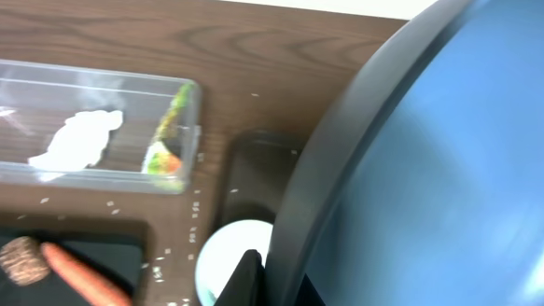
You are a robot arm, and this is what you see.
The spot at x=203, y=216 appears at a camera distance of 0.408 meters.
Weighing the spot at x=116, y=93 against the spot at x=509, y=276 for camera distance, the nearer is the spot at x=509, y=276.
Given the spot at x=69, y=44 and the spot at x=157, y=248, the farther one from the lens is the spot at x=69, y=44.
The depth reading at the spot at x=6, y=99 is 0.421 meters.
